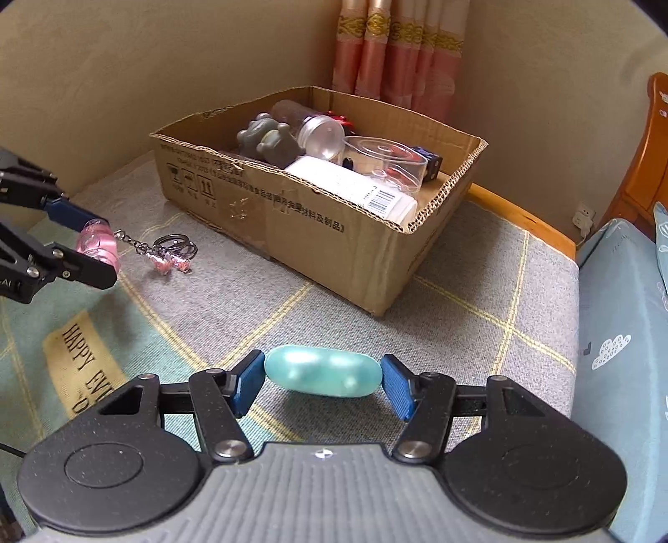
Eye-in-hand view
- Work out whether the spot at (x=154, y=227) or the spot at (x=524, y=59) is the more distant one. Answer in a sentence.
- Between the spot at (x=154, y=227) and the spot at (x=524, y=59), the object deeper in the scene is the spot at (x=524, y=59).
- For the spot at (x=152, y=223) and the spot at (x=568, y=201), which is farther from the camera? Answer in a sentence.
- Of the spot at (x=152, y=223) and the spot at (x=568, y=201), the one sitting further away is the spot at (x=568, y=201).
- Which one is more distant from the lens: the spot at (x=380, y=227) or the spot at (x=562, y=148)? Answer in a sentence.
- In this photo, of the spot at (x=380, y=227) and the spot at (x=562, y=148), the more distant one is the spot at (x=562, y=148).
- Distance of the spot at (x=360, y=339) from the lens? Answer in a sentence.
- By my estimate, the spot at (x=360, y=339) is 20.1 cm from the camera.
